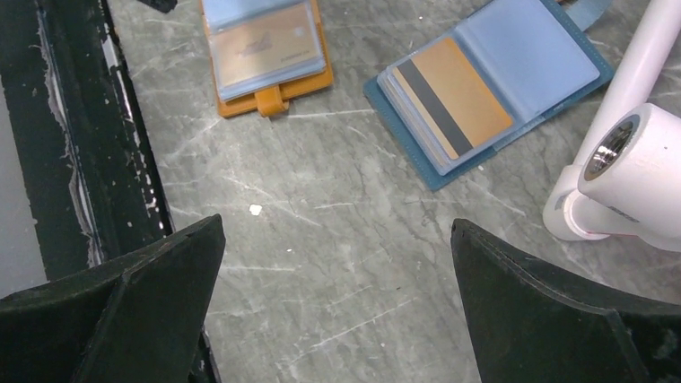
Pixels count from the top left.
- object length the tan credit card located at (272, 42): 9 centimeters
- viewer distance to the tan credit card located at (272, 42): 33 centimeters
